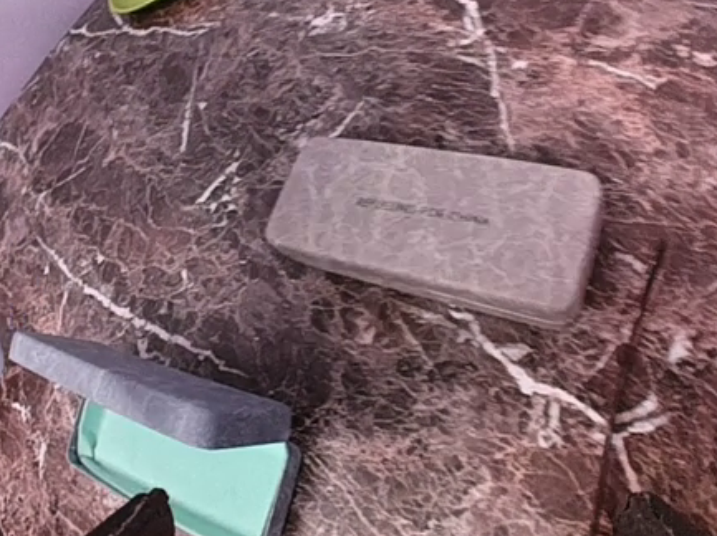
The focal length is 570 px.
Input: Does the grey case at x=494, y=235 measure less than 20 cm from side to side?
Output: Yes
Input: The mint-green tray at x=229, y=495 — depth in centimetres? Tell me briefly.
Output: Roughly 27.1 cm from the viewpoint.
